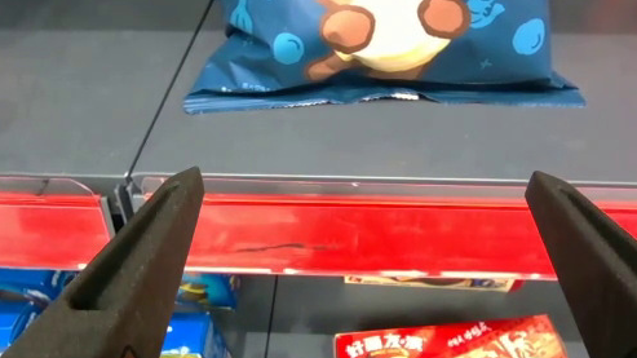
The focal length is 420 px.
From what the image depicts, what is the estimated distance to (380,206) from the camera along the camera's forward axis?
0.19m

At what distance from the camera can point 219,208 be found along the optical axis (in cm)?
19.3

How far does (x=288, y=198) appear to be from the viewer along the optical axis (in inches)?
7.50

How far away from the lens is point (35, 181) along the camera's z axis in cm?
20.1

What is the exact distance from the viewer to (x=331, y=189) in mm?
189

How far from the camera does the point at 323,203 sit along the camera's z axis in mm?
190

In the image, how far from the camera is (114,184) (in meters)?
0.20

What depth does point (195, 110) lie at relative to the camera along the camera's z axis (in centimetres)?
22.5
